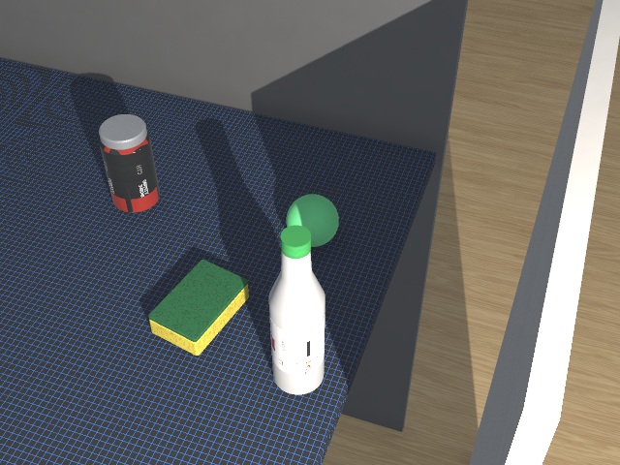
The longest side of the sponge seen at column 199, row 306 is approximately 115 millimetres.
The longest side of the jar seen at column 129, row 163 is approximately 139 millimetres.
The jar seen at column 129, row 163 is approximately 66 millimetres in width.
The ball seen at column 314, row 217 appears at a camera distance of 1056 millimetres.
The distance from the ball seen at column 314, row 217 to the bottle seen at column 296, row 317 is 243 millimetres.
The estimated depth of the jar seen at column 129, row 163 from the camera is 1084 millimetres.
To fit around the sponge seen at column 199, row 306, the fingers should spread 78 millimetres.
